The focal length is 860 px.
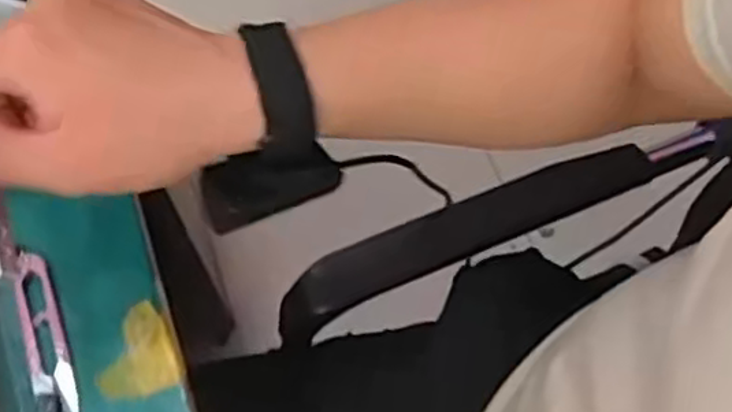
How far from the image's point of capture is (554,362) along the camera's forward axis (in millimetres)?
490

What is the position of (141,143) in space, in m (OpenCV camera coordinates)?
(-0.095, -0.027, 0.362)

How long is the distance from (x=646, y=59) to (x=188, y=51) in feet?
0.71

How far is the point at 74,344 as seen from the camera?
45.7cm

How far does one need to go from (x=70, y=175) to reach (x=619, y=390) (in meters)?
0.26

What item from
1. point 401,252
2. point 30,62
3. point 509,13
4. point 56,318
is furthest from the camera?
point 401,252

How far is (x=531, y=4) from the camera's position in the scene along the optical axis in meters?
0.42

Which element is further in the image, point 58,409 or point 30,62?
point 58,409

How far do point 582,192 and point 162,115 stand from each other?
35.5 cm

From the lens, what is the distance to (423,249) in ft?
1.98

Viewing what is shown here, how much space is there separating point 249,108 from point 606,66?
0.17 meters

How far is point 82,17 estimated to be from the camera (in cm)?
36.5

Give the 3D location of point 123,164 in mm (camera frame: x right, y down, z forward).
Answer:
(-103, -17, 362)

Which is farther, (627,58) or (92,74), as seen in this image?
(627,58)

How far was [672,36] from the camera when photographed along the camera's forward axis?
420mm

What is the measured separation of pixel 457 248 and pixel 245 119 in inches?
10.30

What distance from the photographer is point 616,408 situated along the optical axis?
0.39 m

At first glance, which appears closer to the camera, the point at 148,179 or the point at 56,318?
the point at 148,179

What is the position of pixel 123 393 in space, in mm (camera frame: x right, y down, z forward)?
(-128, 99, 445)

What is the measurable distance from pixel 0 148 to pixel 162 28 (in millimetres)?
88

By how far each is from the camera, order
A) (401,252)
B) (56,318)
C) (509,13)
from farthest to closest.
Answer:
(401,252), (56,318), (509,13)

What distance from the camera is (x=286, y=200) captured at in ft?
1.41

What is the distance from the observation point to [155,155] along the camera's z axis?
366 millimetres
